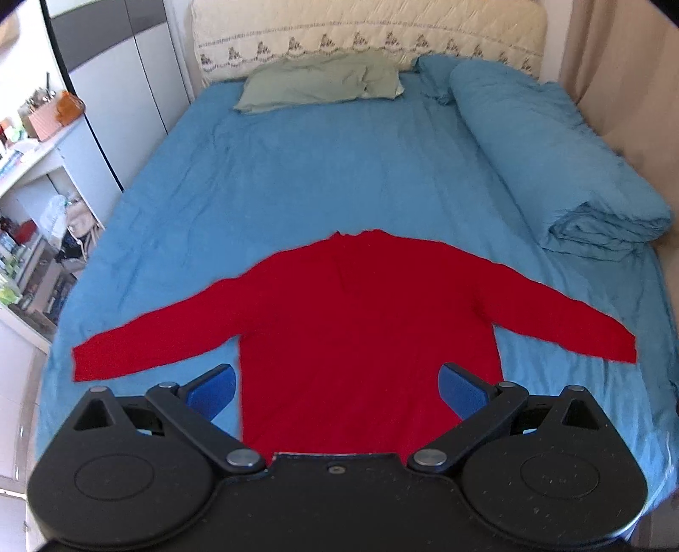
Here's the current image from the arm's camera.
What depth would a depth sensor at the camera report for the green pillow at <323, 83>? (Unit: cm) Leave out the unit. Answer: 105.2
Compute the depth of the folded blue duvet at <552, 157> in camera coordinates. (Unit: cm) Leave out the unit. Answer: 56.8
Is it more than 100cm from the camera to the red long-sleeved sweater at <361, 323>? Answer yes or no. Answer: No.
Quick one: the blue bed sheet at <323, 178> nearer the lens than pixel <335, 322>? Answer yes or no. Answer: No.
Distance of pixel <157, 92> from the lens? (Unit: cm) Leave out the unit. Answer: 115.0
